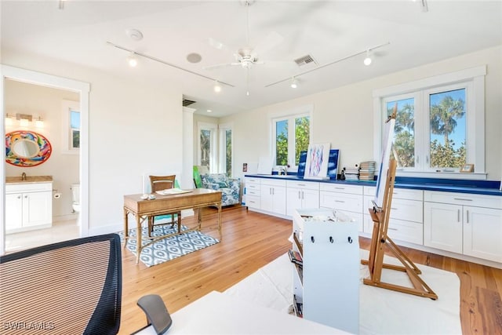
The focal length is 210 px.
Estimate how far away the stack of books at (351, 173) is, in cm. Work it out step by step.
Edge pixels: (355, 164), (355, 180)
Physical size: about 30.6 cm
Size in pixels = 180 - 164 = 16 px
Distance = focal length * physical size / size in pixels = 210 * 30.6 / 16 = 401.6 cm
